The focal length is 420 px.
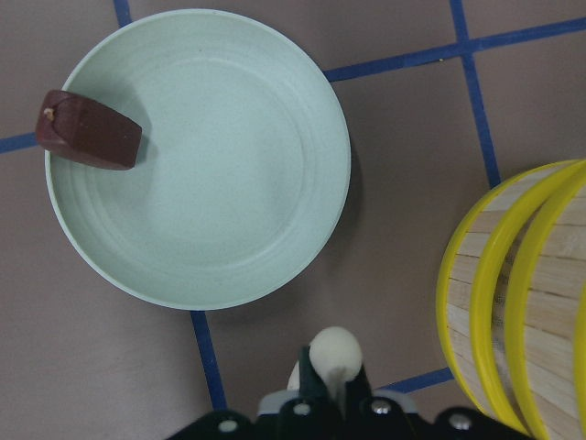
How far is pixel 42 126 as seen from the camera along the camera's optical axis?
0.24 meters

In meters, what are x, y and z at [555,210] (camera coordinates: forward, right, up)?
(0.223, 0.136, 0.005)

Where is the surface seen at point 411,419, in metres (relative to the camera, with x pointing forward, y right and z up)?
(0.116, 0.031, -0.055)

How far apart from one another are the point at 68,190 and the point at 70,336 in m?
0.10

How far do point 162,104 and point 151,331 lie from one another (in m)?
0.16

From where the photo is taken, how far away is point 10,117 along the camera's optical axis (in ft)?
0.97

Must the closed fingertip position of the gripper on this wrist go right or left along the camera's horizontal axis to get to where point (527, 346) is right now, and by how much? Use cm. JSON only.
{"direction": "right", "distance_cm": 10.6}

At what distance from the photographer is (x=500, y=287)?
249 mm

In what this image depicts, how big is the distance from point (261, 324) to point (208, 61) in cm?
19.1

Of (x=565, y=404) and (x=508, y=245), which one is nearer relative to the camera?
(x=565, y=404)

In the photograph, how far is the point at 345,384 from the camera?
13.1cm

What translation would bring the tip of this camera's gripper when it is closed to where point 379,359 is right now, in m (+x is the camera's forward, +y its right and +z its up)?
(0.155, 0.050, -0.046)

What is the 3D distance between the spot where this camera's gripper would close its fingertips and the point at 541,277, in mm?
127

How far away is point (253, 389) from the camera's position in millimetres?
306

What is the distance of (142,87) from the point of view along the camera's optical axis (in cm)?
29.6

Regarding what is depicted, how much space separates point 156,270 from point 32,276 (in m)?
0.09

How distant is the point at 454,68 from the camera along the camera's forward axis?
324 millimetres

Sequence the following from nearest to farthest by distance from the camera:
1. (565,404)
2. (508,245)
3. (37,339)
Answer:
(565,404) < (508,245) < (37,339)

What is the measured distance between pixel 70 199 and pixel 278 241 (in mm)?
141

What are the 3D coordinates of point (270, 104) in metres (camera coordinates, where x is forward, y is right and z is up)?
(0.305, -0.019, 0.082)

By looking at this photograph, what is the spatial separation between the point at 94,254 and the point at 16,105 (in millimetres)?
122

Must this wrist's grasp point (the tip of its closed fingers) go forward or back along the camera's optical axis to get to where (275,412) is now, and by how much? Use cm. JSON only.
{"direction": "back", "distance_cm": 4.6}

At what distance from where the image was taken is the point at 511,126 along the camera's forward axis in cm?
32.8

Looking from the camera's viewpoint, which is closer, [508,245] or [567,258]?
[567,258]

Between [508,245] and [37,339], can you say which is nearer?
[508,245]

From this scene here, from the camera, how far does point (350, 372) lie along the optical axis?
13.7 cm

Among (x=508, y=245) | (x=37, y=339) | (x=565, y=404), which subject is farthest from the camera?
(x=37, y=339)
